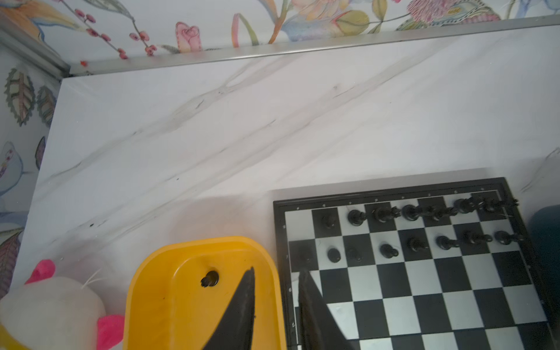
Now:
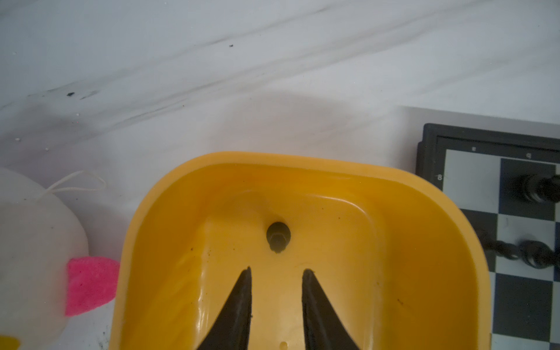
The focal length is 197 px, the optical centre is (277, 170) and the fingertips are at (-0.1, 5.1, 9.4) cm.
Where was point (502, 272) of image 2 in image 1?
[322, 269]
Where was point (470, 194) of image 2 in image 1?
[301, 231]
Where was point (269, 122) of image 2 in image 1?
[201, 215]
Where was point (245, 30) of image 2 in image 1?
[184, 169]
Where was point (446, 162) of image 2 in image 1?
[286, 218]
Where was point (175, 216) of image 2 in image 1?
[150, 280]
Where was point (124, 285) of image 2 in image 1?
[127, 328]
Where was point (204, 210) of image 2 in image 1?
[168, 274]
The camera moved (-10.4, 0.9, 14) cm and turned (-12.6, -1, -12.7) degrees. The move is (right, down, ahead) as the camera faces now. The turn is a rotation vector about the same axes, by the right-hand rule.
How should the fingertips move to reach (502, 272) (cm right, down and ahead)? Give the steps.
Match in image 1: (322, 269)
Lens distortion: small
Corrected for the turn = (322, 269) rotated by (12.6, 1, 12.7) degrees = (305, 227)
Shift in x = 305 - 502 = -197 px
Pixels from centre = 305 - 277 = 28 px
Depth = (focal length * move right - pixels from centre * move ahead) / shift = (197 * (-10.4) - 28 * 14) / (-197) = (-2048.8 - 392) / (-197) = -2440.8 / (-197) = 12.4 cm
Right of the camera ≈ 14.2 cm
Down from the camera ≈ 6.0 cm
Offset = (right, down, depth) - fingertips = (14.2, 6.0, 12.4) - (-0.1, 5.1, 9.4) = (14.3, 0.9, 3.0) cm
Would the fingertips close on that exact spot? no
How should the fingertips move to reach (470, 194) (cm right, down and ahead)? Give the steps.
Match in image 1: (301, 231)
Lens distortion: small
Corrected for the turn = (301, 231) rotated by (12.6, 1, 12.7) degrees = (295, 190)
Shift in x = 295 - 470 = -175 px
Pixels from centre = 295 - 277 = 18 px
Depth = (focal length * move right - pixels from centre * move ahead) / shift = (197 * (-10.4) - 18 * 14) / (-175) = (-2048.8 - 252) / (-175) = -2300.8 / (-175) = 13.1 cm
Right of the camera = (x - centre x) * depth / focal length = (470 - 277) * 13.1 / 197 = 12.8 cm
Down from the camera = (y - centre y) * depth / focal length = (194 - 170) * 13.1 / 197 = 1.6 cm
Offset = (right, down, depth) - fingertips = (12.8, 1.6, 13.1) - (-0.1, 5.1, 9.4) = (12.9, -3.5, 3.7) cm
Would the fingertips close on that exact spot? no
